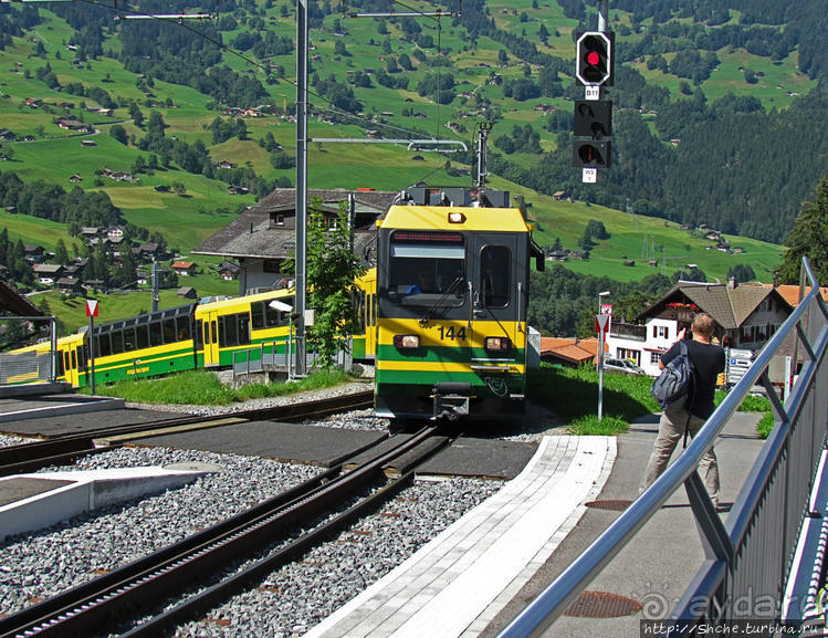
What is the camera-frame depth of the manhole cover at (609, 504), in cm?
920.3
